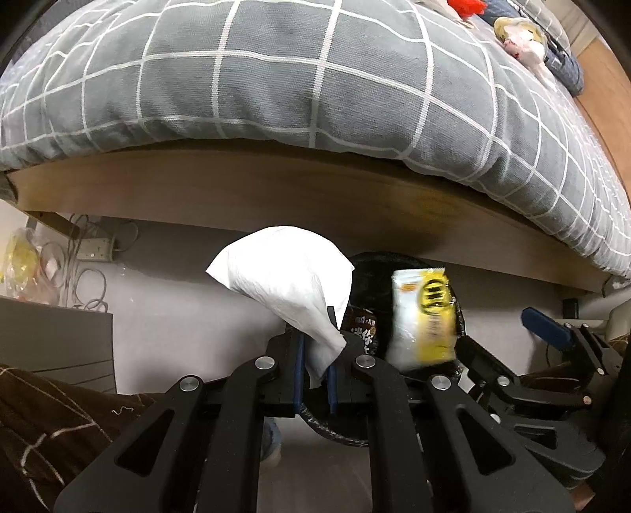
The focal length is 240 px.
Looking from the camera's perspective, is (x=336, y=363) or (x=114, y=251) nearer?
(x=336, y=363)

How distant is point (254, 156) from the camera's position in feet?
0.50

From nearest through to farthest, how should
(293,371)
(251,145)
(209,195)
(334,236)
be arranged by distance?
(293,371) < (251,145) < (209,195) < (334,236)

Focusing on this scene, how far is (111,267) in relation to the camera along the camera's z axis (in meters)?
0.49

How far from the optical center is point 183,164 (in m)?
0.16

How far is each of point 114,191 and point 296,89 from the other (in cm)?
25.6

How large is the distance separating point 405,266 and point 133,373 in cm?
66.4

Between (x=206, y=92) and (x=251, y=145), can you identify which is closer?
(x=206, y=92)

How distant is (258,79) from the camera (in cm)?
8.6

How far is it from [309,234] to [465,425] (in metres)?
0.11

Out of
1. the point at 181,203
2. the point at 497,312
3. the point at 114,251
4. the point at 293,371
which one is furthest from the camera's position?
the point at 497,312

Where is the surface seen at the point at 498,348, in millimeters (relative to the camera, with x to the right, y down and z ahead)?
(625, 300, 600)

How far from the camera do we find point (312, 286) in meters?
0.10

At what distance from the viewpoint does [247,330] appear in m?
0.51

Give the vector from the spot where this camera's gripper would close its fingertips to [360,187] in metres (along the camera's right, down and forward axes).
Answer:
(0.037, -0.091, 0.051)

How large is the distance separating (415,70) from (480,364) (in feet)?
0.52

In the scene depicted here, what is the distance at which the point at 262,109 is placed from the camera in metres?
0.10

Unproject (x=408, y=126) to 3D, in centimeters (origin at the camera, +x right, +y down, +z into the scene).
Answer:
(4.4, -6.1, 9.3)

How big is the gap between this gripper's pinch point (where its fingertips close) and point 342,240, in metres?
0.20

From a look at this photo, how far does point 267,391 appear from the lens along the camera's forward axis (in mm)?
68

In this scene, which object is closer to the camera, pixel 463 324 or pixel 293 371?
pixel 293 371

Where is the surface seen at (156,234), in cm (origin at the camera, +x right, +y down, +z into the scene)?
(-40.3, -6.3, 53.1)

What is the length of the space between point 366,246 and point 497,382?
0.26 meters

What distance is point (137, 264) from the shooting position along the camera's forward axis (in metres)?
0.51

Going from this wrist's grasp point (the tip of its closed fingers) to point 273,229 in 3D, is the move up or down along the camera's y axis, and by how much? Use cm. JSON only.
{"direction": "up", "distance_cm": 4.9}

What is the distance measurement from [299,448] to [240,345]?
29.7cm

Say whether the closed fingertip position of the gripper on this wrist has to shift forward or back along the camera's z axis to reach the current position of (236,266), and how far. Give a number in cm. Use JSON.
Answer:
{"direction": "back", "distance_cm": 2.4}
